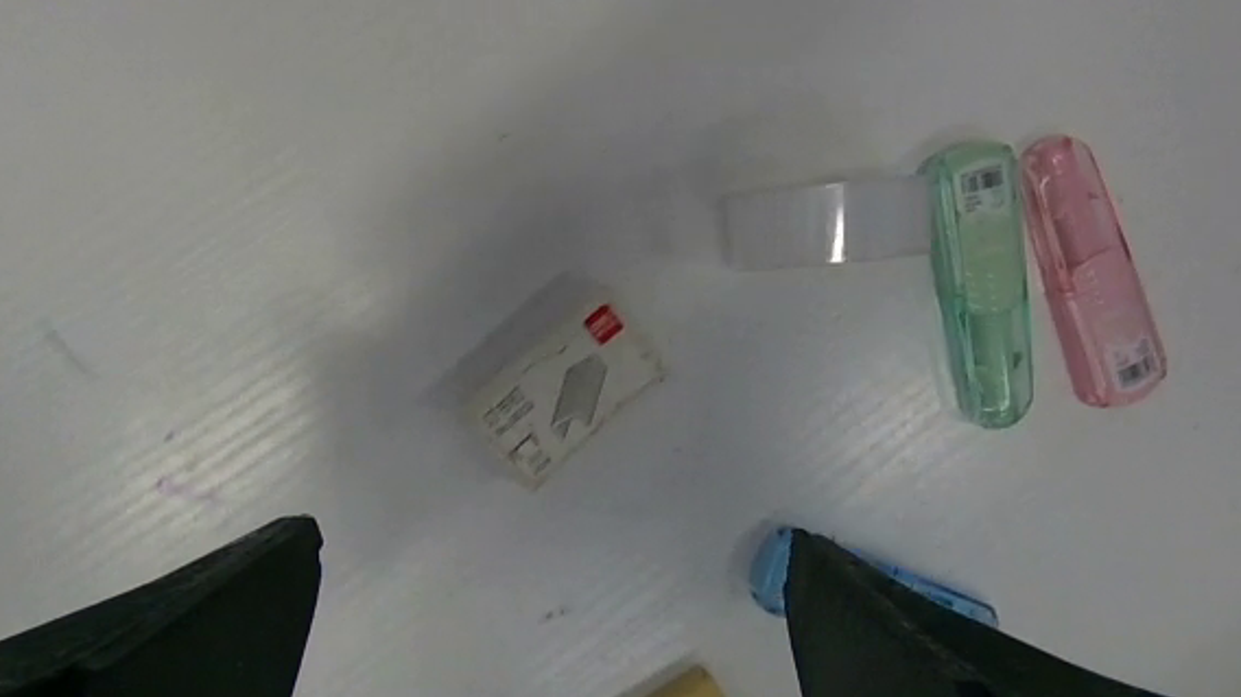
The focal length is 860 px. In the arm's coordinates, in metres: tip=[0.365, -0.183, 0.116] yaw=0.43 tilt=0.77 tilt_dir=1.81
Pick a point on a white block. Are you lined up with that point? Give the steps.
White block: at (551, 383)
Where the gripper would land if lowered straight down: (503, 473)
Gap right in the picture: about 0.012 m
Gap up in the picture: about 0.024 m
Picture right, in the arm's axes = (cos(yaw), sin(yaw)) = (cos(0.43), sin(0.43)) = (0.909, 0.417)
Picture up, in the arm's axes = (-sin(yaw), cos(yaw)) = (-0.417, 0.909)
Move = gap right * picture right + gap up * picture up = 0.012 * (0.909, 0.417) + 0.024 * (-0.417, 0.909) = (0.001, 0.027) m
Goal = tip + move = (0.365, -0.183) + (0.001, 0.027) = (0.366, -0.156) m
Distance to move = sqrt(0.001^2 + 0.027^2) = 0.027 m
Lined up (within 0.02 m)? 0.027 >= 0.02, so no
